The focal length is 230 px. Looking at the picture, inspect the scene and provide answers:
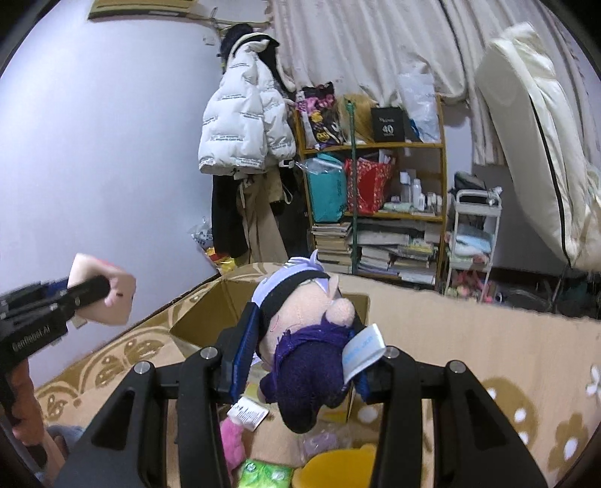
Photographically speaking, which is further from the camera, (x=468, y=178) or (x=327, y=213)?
(x=327, y=213)

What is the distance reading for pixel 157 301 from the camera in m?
1.152

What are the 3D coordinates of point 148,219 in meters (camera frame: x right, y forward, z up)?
(-0.820, 1.056, 0.164)

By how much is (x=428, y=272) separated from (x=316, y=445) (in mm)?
1039

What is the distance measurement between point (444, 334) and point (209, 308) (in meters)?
0.409

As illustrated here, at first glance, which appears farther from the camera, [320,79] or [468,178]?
[320,79]

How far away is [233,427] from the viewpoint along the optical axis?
19.8cm

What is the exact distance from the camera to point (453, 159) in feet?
3.127

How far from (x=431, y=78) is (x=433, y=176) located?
1.679 feet

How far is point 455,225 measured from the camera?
0.733 meters

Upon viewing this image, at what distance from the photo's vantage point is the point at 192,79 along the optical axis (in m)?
1.058

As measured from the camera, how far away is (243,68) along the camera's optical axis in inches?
32.53

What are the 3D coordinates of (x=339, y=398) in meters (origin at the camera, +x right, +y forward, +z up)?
(0.015, 0.074, -0.057)

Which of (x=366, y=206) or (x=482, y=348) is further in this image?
(x=366, y=206)

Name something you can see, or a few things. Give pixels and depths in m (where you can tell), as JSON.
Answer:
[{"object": "green packet", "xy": [265, 474]}, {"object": "plush doll", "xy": [304, 345], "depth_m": 0.093}, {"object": "box", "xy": [203, 312], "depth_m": 0.336}, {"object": "patterned beige blanket", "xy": [488, 357]}, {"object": "pink plush", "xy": [233, 437], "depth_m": 0.188}]

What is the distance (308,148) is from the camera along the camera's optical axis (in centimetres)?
107.4

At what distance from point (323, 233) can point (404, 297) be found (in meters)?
0.763

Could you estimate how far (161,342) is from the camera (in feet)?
1.359
